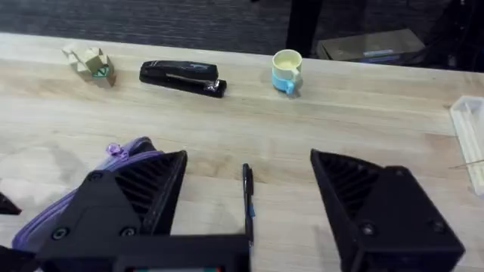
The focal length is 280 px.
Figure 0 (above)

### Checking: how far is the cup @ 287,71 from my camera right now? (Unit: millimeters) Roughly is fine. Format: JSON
{"estimate_mm": 515}

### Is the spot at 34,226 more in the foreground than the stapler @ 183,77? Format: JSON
{"estimate": true}

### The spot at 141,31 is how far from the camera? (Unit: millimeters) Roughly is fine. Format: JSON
{"estimate_mm": 2090}

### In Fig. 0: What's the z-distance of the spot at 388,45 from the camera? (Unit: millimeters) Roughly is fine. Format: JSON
{"estimate_mm": 1845}

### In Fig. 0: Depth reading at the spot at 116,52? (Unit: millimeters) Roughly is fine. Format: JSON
{"estimate_mm": 640}

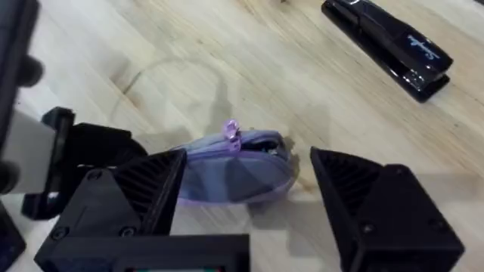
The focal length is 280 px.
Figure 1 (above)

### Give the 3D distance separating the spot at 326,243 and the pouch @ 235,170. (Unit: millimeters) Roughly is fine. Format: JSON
{"estimate_mm": 151}

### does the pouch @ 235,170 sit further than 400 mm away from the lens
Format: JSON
{"estimate": false}

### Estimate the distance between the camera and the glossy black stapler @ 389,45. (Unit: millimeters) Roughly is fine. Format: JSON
{"estimate_mm": 318}

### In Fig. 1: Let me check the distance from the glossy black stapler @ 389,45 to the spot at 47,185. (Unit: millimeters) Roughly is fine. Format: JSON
{"estimate_mm": 376}

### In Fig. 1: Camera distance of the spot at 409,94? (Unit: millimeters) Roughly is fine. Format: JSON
{"estimate_mm": 339}

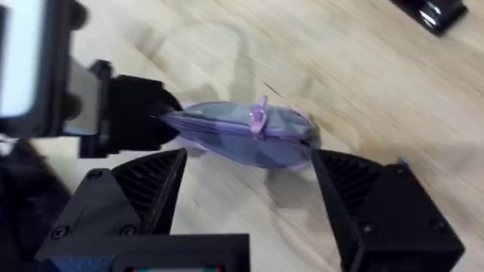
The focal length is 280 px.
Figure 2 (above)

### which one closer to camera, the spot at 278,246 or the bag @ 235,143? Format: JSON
{"estimate": "bag @ 235,143"}

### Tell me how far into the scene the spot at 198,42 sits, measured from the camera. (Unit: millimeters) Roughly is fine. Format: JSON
{"estimate_mm": 453}

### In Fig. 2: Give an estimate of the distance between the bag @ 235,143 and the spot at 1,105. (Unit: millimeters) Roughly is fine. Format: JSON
{"estimate_mm": 218}

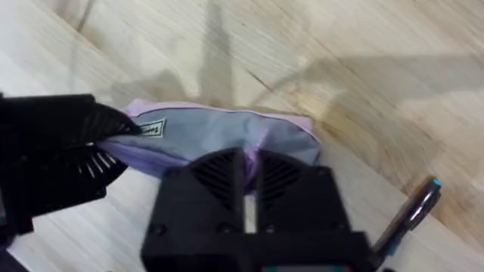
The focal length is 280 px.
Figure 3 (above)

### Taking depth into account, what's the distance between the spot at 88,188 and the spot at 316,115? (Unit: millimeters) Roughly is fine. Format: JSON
{"estimate_mm": 216}

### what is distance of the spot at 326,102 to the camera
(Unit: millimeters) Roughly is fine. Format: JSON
{"estimate_mm": 279}

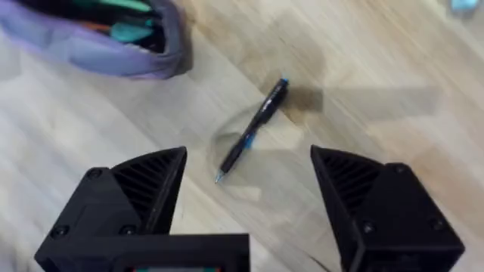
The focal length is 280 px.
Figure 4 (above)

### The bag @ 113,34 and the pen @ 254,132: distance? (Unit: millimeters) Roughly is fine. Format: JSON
{"estimate_mm": 177}

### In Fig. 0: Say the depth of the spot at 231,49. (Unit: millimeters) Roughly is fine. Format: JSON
{"estimate_mm": 1961}

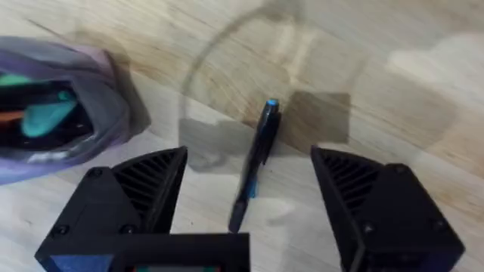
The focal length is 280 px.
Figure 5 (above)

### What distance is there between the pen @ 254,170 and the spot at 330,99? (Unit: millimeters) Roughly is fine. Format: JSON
{"estimate_mm": 86}

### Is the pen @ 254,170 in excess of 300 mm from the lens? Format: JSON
{"estimate": false}

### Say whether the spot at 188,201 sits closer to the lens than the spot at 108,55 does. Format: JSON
{"estimate": false}

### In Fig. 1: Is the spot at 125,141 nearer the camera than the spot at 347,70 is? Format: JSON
{"estimate": true}

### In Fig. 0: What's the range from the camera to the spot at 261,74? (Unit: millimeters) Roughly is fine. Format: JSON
{"estimate_mm": 603}

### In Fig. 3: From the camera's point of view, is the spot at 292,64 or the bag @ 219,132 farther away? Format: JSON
{"estimate": "spot at 292,64"}

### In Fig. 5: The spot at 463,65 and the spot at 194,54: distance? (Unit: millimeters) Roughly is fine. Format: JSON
{"estimate_mm": 196}

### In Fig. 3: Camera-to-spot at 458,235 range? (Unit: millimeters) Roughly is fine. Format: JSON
{"estimate_mm": 271}

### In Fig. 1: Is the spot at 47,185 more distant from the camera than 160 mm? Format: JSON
{"estimate": true}

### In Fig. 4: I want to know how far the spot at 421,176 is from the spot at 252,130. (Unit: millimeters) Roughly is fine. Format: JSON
{"estimate_mm": 196}

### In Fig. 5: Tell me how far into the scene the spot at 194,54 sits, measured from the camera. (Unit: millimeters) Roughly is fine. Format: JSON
{"estimate_mm": 218}

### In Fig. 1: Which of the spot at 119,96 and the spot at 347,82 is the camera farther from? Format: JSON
{"estimate": "spot at 119,96"}

